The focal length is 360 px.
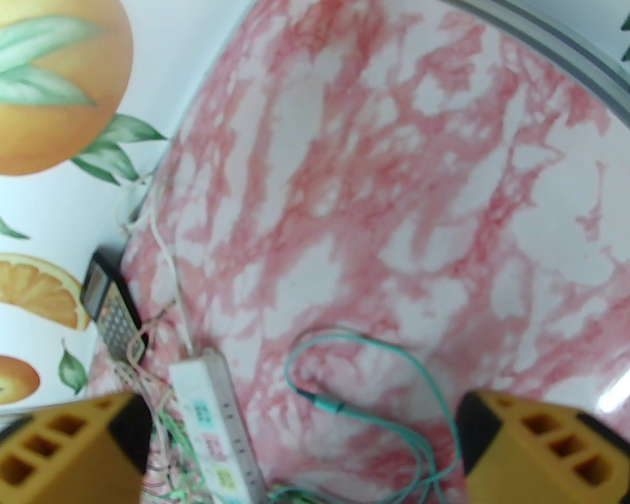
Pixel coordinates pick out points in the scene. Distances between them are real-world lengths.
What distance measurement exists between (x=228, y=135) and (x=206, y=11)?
172mm

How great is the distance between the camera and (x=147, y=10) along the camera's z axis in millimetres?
295

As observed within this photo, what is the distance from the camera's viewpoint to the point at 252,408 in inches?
13.35

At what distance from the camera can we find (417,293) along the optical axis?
0.24 meters

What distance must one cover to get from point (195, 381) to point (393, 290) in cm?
23.1

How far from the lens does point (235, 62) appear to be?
13.85 inches

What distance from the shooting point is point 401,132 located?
24.5 cm

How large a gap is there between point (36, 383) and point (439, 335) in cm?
90.5

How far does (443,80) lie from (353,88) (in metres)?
0.07

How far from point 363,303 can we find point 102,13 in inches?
15.59

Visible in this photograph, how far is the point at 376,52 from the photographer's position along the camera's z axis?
0.831 feet

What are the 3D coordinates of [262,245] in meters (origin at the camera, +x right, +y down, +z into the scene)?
(-0.048, -0.006, 0.326)

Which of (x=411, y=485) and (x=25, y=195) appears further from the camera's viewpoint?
(x=25, y=195)

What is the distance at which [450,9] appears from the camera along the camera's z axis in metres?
0.21

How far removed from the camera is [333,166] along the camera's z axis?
0.28 meters

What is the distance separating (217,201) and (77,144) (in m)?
0.22

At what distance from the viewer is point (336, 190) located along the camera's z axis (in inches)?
11.01

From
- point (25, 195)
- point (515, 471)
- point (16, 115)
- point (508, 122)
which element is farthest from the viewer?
point (25, 195)

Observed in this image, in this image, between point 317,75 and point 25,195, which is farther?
point 25,195

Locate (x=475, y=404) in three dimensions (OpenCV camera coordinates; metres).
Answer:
(0.045, 0.042, 0.085)

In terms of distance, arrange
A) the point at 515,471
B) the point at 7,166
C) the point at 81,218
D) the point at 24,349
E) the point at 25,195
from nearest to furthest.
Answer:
the point at 515,471 < the point at 7,166 < the point at 25,195 < the point at 81,218 < the point at 24,349

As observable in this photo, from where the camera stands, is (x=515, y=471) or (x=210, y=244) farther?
(x=210, y=244)

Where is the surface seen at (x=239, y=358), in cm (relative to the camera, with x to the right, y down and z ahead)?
(-7.6, 10.8, 34.8)
